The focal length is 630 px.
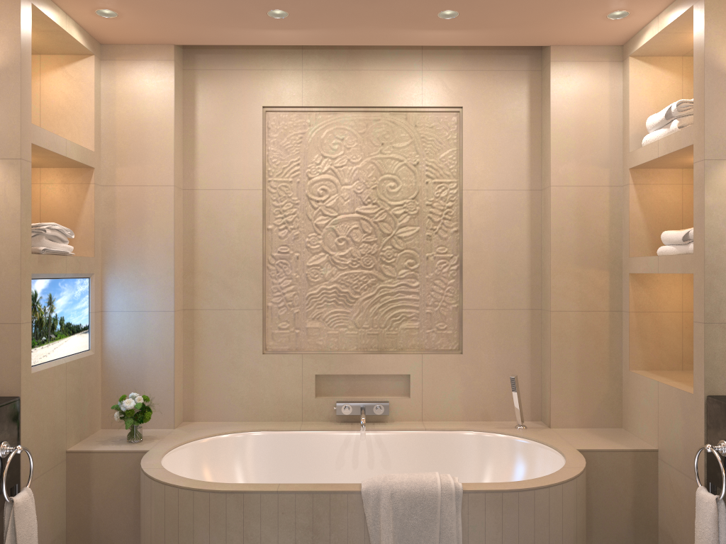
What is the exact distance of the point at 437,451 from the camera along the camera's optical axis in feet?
10.4

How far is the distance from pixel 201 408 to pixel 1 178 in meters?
1.52

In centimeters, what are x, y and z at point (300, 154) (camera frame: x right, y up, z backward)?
(-34, 63, -338)

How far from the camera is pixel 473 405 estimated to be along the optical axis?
3362 mm

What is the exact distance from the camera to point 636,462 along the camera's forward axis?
9.31 feet

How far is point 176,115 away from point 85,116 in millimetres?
433

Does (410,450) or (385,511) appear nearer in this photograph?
(385,511)

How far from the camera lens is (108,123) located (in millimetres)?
3198

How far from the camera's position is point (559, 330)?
3.22 meters

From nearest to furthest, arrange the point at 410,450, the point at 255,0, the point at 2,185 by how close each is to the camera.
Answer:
1. the point at 2,185
2. the point at 255,0
3. the point at 410,450

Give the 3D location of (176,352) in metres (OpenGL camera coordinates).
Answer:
(-0.96, -0.41, -3.24)

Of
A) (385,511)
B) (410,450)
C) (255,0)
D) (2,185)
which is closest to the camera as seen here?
(385,511)

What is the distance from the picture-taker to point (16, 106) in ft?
8.00

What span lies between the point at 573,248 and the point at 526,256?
0.26 m

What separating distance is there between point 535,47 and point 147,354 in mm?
2600

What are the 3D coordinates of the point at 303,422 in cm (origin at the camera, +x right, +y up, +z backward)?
(-31, -80, -334)

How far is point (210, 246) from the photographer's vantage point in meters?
3.35

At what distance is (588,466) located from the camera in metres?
2.83

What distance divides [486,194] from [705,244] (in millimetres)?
1175

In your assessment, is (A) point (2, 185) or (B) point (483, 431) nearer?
(A) point (2, 185)

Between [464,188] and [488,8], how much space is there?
93cm

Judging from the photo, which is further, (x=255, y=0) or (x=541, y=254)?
(x=541, y=254)

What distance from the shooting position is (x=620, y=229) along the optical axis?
322 cm
